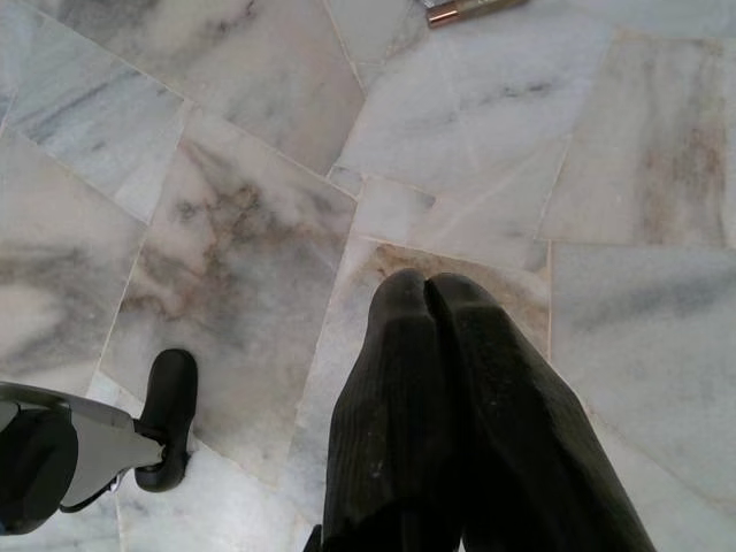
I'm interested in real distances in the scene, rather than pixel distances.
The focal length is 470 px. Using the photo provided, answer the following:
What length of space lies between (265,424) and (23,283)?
17.39 inches

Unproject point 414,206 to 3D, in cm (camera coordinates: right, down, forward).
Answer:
(6.9, -9.7, 69.7)

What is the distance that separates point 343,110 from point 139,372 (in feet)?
1.634

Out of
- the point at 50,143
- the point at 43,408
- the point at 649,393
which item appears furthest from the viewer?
the point at 50,143

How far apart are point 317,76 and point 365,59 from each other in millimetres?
79

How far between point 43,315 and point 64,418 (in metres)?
0.409

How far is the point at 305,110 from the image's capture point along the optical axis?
73.3 centimetres

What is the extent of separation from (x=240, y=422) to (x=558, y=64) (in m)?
0.716

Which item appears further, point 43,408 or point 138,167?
point 138,167

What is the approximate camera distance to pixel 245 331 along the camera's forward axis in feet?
2.239

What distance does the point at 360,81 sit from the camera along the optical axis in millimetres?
735

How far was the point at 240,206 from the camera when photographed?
0.715 metres

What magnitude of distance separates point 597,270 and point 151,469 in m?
0.666

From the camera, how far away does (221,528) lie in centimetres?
64.9

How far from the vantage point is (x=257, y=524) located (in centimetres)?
64.6

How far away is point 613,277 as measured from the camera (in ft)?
2.193

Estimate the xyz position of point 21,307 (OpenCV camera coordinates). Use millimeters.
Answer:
(-535, 55, 719)

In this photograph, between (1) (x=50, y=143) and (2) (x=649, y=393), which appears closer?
(2) (x=649, y=393)

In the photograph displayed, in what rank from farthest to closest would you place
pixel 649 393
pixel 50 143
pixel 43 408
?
pixel 50 143 → pixel 649 393 → pixel 43 408

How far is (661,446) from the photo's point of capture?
63.0 cm

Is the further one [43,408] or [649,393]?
[649,393]

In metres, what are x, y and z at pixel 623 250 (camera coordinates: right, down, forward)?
(0.368, -0.031, 0.673)

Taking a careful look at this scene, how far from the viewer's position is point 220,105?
0.746m
